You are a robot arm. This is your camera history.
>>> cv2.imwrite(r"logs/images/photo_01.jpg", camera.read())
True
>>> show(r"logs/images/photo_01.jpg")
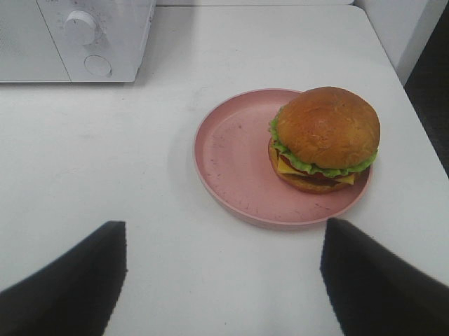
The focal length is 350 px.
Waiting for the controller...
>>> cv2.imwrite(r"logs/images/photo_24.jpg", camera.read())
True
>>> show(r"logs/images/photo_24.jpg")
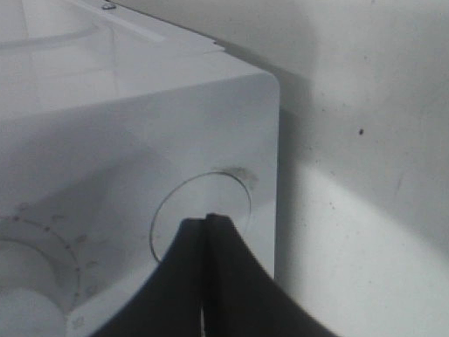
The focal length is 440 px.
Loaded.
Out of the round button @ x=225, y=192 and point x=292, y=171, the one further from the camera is point x=292, y=171.
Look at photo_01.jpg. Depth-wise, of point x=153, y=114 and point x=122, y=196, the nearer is point x=122, y=196.
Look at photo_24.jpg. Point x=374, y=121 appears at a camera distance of 0.123 meters.
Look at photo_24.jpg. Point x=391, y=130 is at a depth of 0.119 meters.
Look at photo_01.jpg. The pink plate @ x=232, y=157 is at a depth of 0.431 meters.
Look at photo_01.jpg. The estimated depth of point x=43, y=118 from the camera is 0.486 meters.
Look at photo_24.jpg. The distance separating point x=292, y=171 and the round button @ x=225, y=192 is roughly 0.037 meters.
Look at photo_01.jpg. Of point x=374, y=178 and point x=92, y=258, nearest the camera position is point x=92, y=258.
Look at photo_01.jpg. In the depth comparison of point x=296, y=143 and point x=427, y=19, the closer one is point x=296, y=143.
